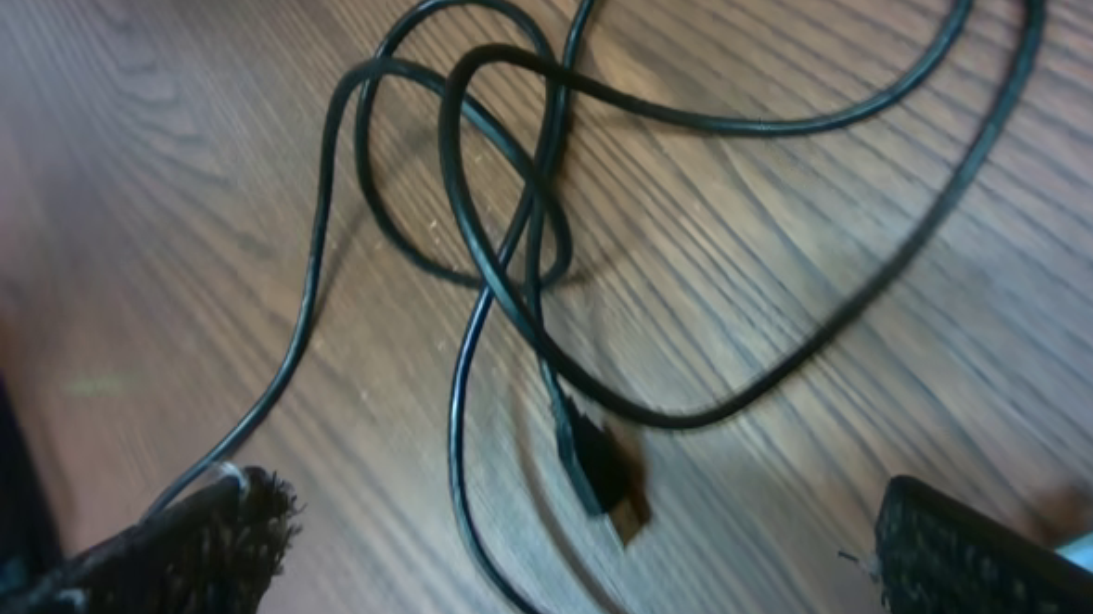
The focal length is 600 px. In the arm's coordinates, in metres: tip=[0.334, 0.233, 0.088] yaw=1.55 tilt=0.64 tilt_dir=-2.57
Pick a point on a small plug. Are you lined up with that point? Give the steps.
Small plug: at (596, 460)
Where the gripper would land if lowered vertically: (709, 424)
Error right in the picture ≈ -0.033 m
Error up in the picture ≈ -0.012 m
Picture right, in the arm's axes = (cos(yaw), sin(yaw)) = (cos(1.55), sin(1.55)) = (0.021, 1.000)
Picture up, in the arm's axes = (-sin(yaw), cos(yaw)) = (-1.000, 0.021)
Move = error right × picture right + error up × picture up = -0.033 × (0.021, 1.000) + (-0.012) × (-1.000, 0.021) = (0.011, -0.033) m
New position = tip + move = (0.334, 0.233) + (0.011, -0.033) = (0.345, 0.200) m
Length of the move = √(0.011² + (-0.033)²) = 0.035 m
Lined up (within 0.02 m)? 0.035 ≥ 0.02, so no
